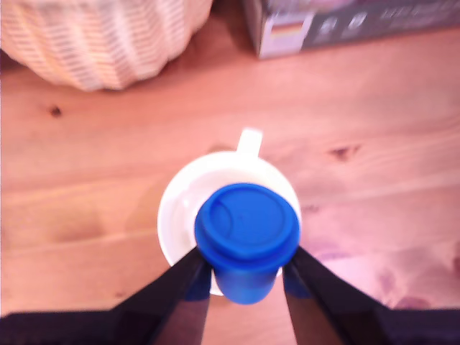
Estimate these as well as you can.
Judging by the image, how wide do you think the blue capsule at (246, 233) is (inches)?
Best guess: 1.1 inches.
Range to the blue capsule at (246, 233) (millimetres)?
The blue capsule at (246, 233) sits about 95 millimetres away.
